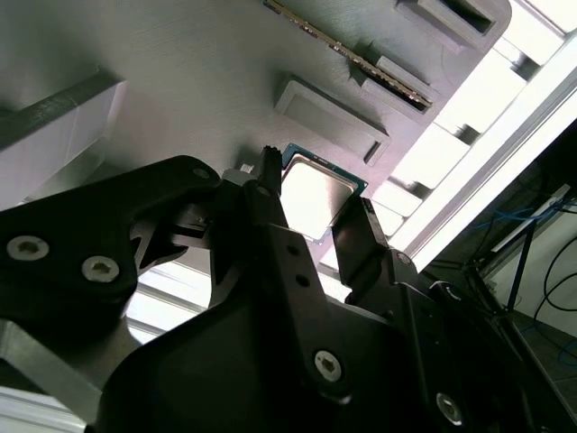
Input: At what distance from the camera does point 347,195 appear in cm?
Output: 14.9 cm
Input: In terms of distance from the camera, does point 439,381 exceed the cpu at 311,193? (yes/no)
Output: No
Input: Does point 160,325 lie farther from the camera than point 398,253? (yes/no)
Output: Yes
